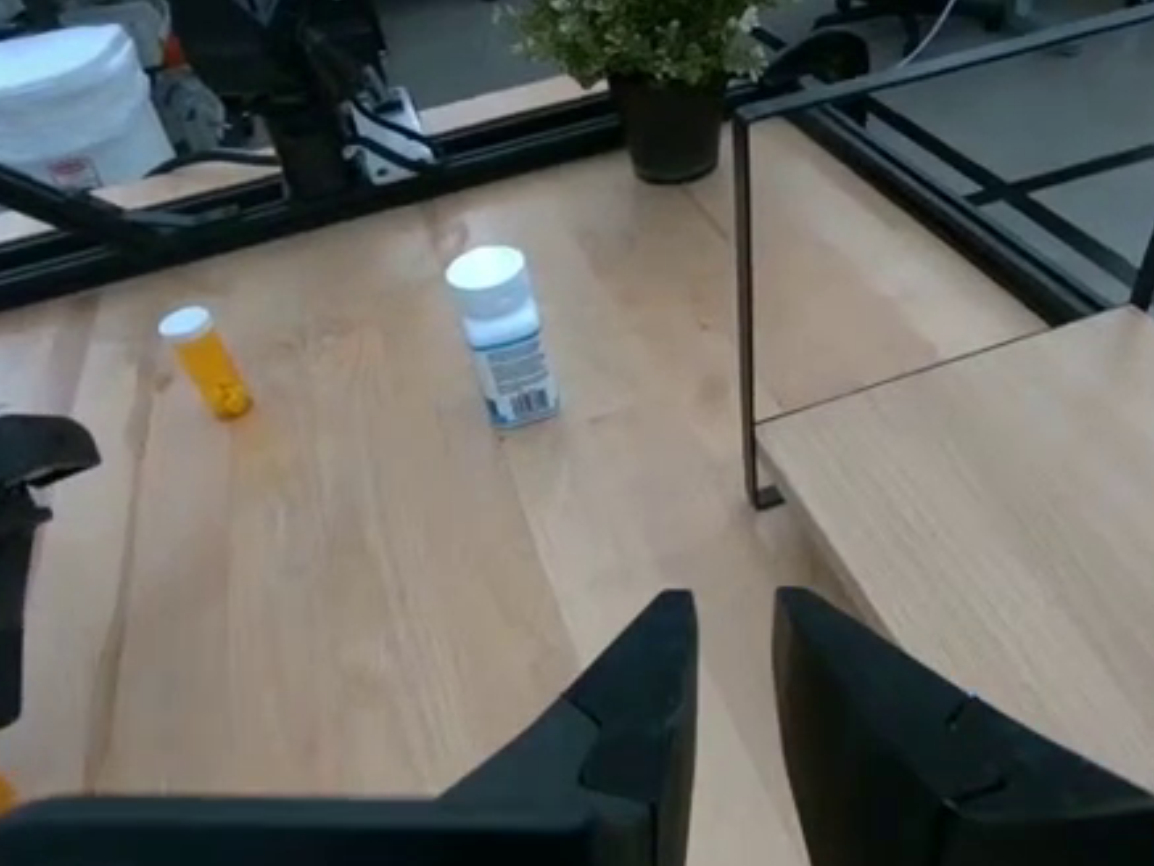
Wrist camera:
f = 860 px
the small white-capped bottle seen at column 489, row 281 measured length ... 0.090 m
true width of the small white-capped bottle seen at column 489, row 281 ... 0.036 m
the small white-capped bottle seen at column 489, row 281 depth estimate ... 0.402 m
